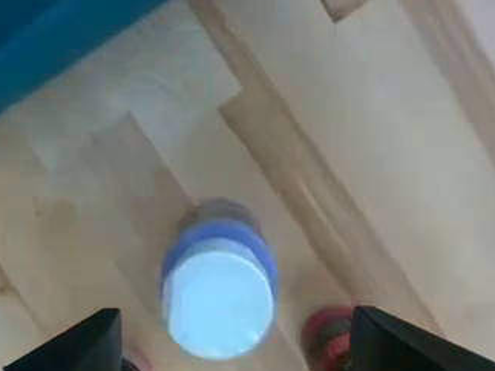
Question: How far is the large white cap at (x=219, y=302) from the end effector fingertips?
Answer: 0.5 inches

